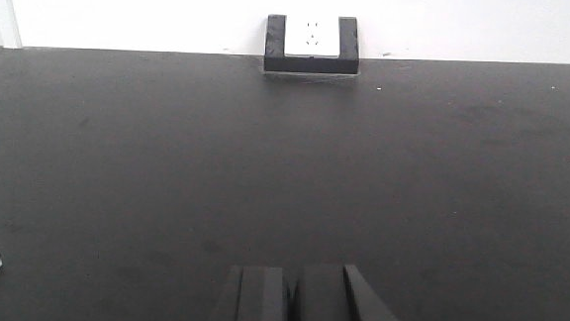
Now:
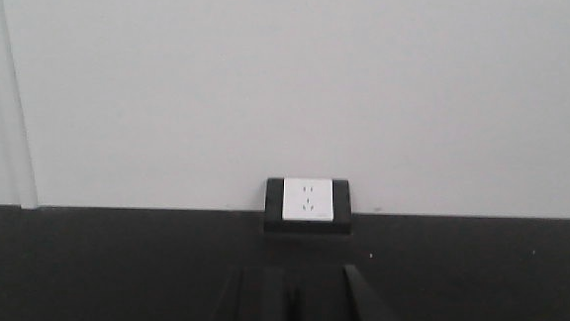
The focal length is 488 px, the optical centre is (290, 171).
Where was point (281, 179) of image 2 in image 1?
[283, 16]
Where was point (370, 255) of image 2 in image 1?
[378, 89]
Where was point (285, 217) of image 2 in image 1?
[287, 53]
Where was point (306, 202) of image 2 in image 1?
[310, 38]
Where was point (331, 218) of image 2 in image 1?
[337, 55]
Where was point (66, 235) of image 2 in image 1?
[52, 68]
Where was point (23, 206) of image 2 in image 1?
[5, 46]
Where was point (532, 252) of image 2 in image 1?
[551, 87]
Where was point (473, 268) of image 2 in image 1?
[488, 99]
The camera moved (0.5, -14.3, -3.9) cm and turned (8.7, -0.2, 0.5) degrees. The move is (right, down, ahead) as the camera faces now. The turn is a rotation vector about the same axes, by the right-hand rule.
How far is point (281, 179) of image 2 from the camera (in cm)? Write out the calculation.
Match in image 1: (283, 16)
Lens distortion: small
With the camera's turn undone = (283, 16) rotated by (-8.7, 0.2, -0.5) degrees = (284, 94)
Shift in y = 94 - 179 = -85 px
Pixels from centre = 94 - 171 = -77 px
Depth = (focal length * move down - pixels from centre * move ahead) / shift = (488 * (-14.3) - (-77) * (-3.9)) / (-85) = (-6978.4 - 300.3) / (-85) = -7278.7 / (-85) = 85.6 cm
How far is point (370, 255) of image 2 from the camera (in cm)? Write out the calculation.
Match in image 1: (378, 89)
Lens distortion: small
With the camera's turn undone = (378, 89) rotated by (-8.7, 0.2, -0.5) degrees = (378, 163)
Shift in y = 163 - 255 = -92 px
Pixels from centre = 163 - 171 = -8 px
Depth = (focal length * move down - pixels from centre * move ahead) / shift = (488 * (-14.3) - (-8) * (-3.9)) / (-92) = (-6978.4 - 31.2) / (-92) = -7009.6 / (-92) = 76.2 cm
